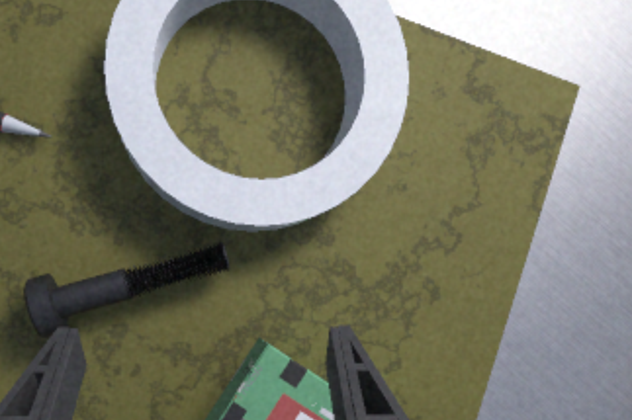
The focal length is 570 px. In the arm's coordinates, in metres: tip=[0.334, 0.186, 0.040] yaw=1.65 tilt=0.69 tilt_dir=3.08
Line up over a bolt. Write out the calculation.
Bolt: pixel (112, 288)
Going straight down, the gripper lands at: (195, 323)
Error right in the picture ~ -0.029 m
Error up in the picture ~ 0.014 m
Picture right, in the arm's axes = (cos(yaw), sin(yaw)) = (cos(1.65), sin(1.65)) = (-0.079, 0.997)
Picture up, in the arm's axes = (-sin(yaw), cos(yaw)) = (-0.997, -0.079)
Move = error right * picture right + error up * picture up = -0.029 * (-0.079, 0.997) + 0.014 * (-0.997, -0.079) = (-0.012, -0.030) m
New position = tip + move = (0.334, 0.186) + (-0.012, -0.030) = (0.322, 0.156) m
Length of the move = sqrt((-0.012)**2 + (-0.030)**2) = 0.032 m
Lined up before the move (within 0.02 m)? 0.032 >= 0.02, so no
